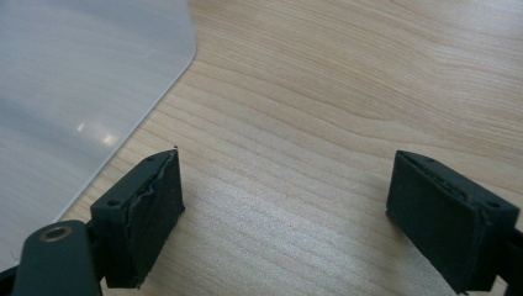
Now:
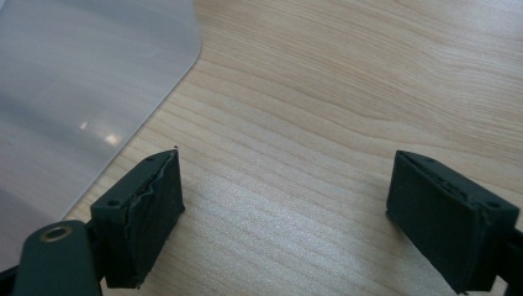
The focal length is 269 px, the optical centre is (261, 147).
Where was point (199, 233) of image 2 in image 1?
[194, 235]
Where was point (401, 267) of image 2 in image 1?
[396, 266]
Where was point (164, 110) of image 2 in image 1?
[159, 111]
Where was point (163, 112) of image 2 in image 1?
[158, 114]
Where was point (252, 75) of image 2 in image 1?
[247, 76]
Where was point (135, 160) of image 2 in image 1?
[129, 162]
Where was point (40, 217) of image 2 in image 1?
[34, 220]
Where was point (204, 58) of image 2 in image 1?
[199, 59]
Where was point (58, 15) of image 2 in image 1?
[53, 17]
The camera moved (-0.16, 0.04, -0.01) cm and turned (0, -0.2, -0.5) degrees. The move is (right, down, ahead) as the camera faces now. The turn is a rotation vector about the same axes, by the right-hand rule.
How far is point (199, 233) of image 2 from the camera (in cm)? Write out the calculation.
Match in image 1: (194, 235)
Lens distortion: small
Without the rotation = (194, 235) rotated by (0, 0.2, 0.5) degrees = (194, 234)
Parallax in x = 194 - 199 = -5 px, too small to triangulate
Estimated depth ≈ 9.8 cm
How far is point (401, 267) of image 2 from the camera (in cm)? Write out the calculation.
Match in image 1: (396, 266)
Lens distortion: small
Without the rotation = (396, 266) rotated by (0, 0.2, 0.5) degrees = (396, 267)
Parallax in x = 396 - 401 = -5 px, too small to triangulate
Estimated depth ≈ 9.4 cm
